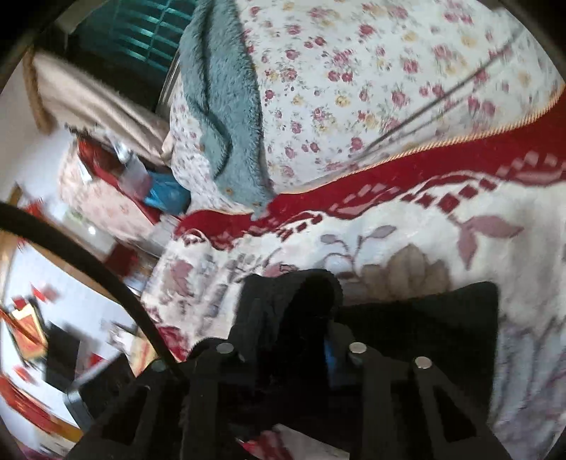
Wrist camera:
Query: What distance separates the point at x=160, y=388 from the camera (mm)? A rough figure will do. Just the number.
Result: 56
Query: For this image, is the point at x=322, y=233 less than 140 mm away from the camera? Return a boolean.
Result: false
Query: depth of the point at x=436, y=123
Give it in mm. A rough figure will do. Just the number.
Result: 225
